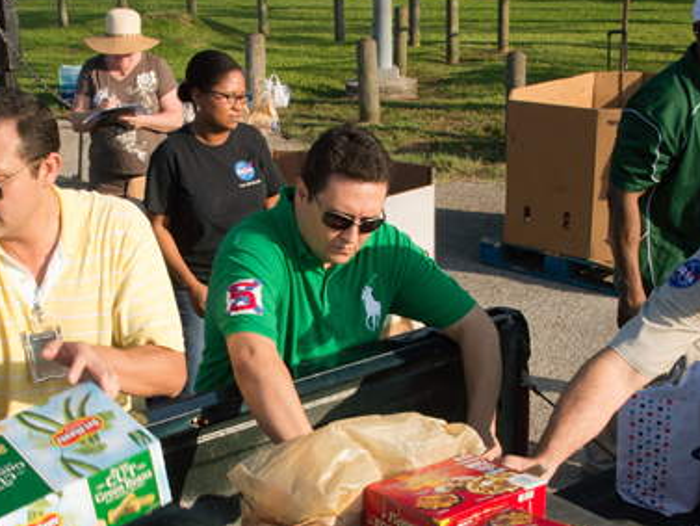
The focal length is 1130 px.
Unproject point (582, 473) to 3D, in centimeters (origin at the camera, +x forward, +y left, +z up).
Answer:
(544, -110, -101)

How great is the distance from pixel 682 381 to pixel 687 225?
1.71 metres

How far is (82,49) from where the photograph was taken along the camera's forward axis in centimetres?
1954

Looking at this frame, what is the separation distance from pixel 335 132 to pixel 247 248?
41cm

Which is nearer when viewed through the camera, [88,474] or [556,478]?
[88,474]

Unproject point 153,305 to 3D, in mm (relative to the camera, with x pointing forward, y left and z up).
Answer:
(3352, 590, -128)

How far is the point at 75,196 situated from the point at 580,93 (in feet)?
20.3

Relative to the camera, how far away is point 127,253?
334cm

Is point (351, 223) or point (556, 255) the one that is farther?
point (556, 255)

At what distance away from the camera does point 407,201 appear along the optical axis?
6.69 metres

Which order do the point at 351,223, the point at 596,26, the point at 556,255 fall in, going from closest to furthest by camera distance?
the point at 351,223 → the point at 556,255 → the point at 596,26

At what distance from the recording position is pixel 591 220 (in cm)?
783

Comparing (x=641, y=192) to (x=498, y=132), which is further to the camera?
(x=498, y=132)

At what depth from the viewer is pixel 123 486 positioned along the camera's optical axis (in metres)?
2.21

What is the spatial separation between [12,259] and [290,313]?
2.71ft

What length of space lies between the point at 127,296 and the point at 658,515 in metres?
1.63

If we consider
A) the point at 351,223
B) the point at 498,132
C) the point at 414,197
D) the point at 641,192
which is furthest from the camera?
the point at 498,132

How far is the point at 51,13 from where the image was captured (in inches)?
976

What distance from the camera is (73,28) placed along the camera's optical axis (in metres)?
21.9

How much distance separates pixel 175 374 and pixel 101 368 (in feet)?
1.79

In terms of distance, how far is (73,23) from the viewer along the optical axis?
22.8m

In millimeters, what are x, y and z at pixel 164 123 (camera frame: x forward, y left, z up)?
(6849, 1123, 831)

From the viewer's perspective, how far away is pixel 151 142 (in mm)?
6734
